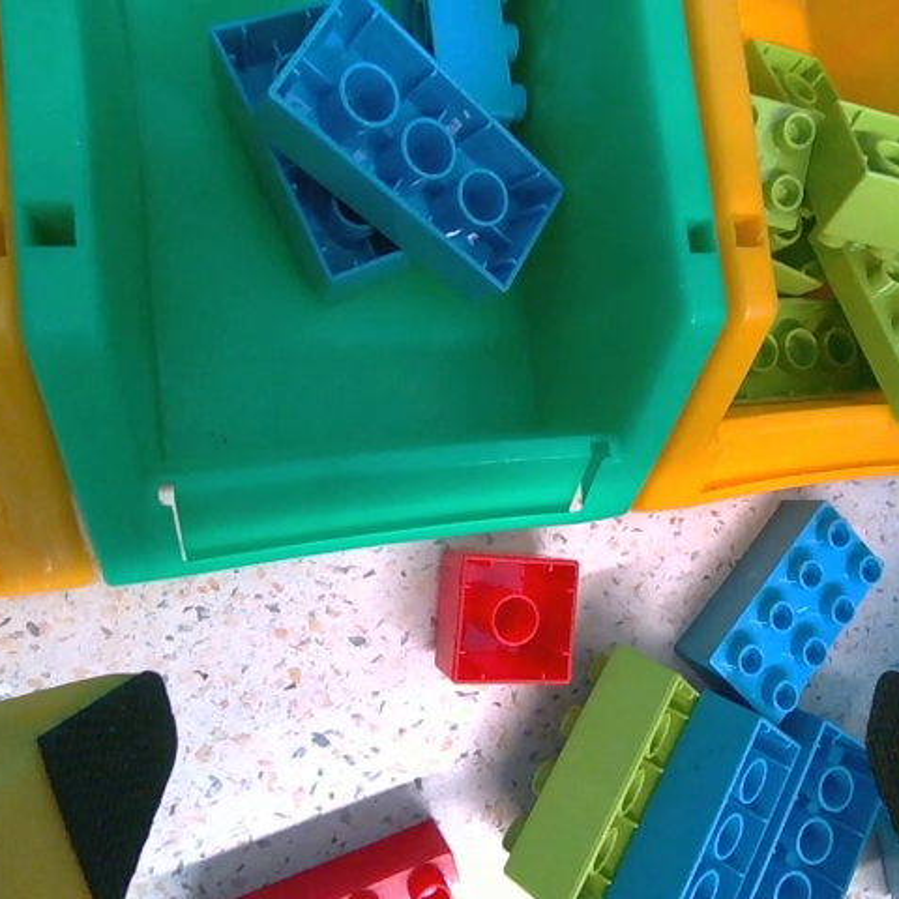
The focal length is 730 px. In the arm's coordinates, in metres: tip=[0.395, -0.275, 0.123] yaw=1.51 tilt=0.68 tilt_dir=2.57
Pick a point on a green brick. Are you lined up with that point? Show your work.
Green brick: pixel (568, 847)
Spot straight below the gripper: (374, 616)
Gap right in the picture: about 0.043 m
Gap up in the picture: about -0.053 m
Picture right, in the arm's axes = (cos(yaw), sin(yaw)) = (cos(1.51), sin(1.51)) = (0.061, 0.998)
Picture up, in the arm's axes = (-sin(yaw), cos(yaw)) = (-0.998, 0.061)
Move = gap right * picture right + gap up * picture up = 0.043 * (0.061, 0.998) + (-0.053) * (-0.998, 0.061) = (0.056, 0.040) m
New position = tip + move = (0.395, -0.275) + (0.056, 0.040) = (0.451, -0.235) m
Length of the move = sqrt(0.056^2 + 0.040^2) = 0.069 m
Lined up (within 0.02 m)? 0.069 >= 0.02, so no
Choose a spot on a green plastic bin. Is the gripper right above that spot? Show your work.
Green plastic bin: pixel (242, 420)
Spot straight below the gripper: (374, 616)
Gap right in the picture: about -0.035 m
Gap up in the picture: about 0.051 m
Picture right, in the arm's axes = (cos(yaw), sin(yaw)) = (cos(1.51), sin(1.51)) = (0.061, 0.998)
Picture up, in the arm's axes = (-sin(yaw), cos(yaw)) = (-0.998, 0.061)
Move = gap right * picture right + gap up * picture up = -0.035 * (0.061, 0.998) + 0.051 * (-0.998, 0.061) = (-0.053, -0.032) m
New position = tip + move = (0.395, -0.275) + (-0.053, -0.032) = (0.342, -0.307) m
Length of the move = sqrt((-0.053)^2 + (-0.032)^2) = 0.062 m
Lined up (within 0.02 m)? 0.062 >= 0.02, so no
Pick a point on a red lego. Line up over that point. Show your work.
Red lego: pixel (504, 607)
Spot straight below the gripper: (374, 616)
Gap right in the picture: about 0.031 m
Gap up in the picture: about 0.004 m
Picture right, in the arm's axes = (cos(yaw), sin(yaw)) = (cos(1.51), sin(1.51)) = (0.061, 0.998)
Picture up, in the arm's axes = (-sin(yaw), cos(yaw)) = (-0.998, 0.061)
Move = gap right * picture right + gap up * picture up = 0.031 * (0.061, 0.998) + 0.004 * (-0.998, 0.061) = (-0.002, 0.031) m
New position = tip + move = (0.395, -0.275) + (-0.002, 0.031) = (0.393, -0.244) m
Length of the move = sqrt((-0.002)^2 + 0.031^2) = 0.031 m
Lined up already (within 0.02 m)? 0.031 >= 0.02, so no
